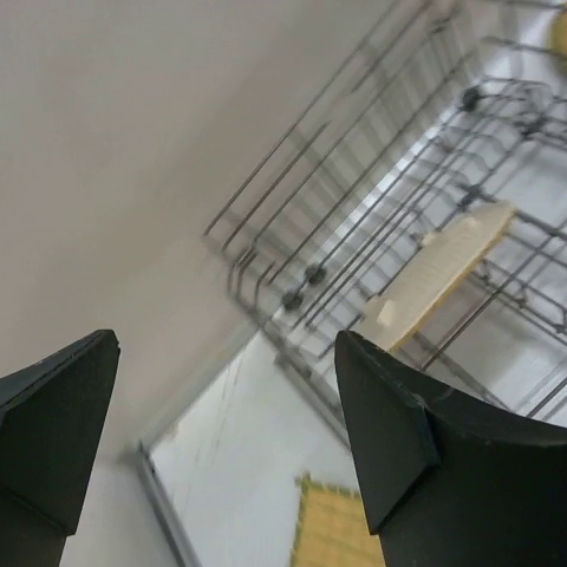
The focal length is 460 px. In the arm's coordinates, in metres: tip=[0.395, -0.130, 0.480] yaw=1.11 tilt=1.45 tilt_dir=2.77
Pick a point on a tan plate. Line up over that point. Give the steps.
Tan plate: at (453, 251)
Where the gripper would land: (493, 487)
Gap right in the image ≈ 0.042 m, after correcting for the viewing angle (in raw pixels, the point is left of the landing spot)
Gap up in the image ≈ 0.175 m
Image right, in the arm's axes = (cos(yaw), sin(yaw)) = (cos(1.11), sin(1.11)) = (0.445, 0.896)
Image up, in the arm's axes = (-sin(yaw), cos(yaw)) = (-0.896, 0.445)
Move = gap right * image right + gap up * image up = 0.042 * (0.445, 0.896) + 0.175 * (-0.896, 0.445) = (-0.138, 0.116) m
Target = tip + move = (0.395, -0.130) + (-0.138, 0.116) = (0.257, -0.014) m
Distance to move = sqrt((-0.138)^2 + 0.116^2) = 0.180 m
Lined up to begin with (within 0.02 m)? 0.180 >= 0.02, so no
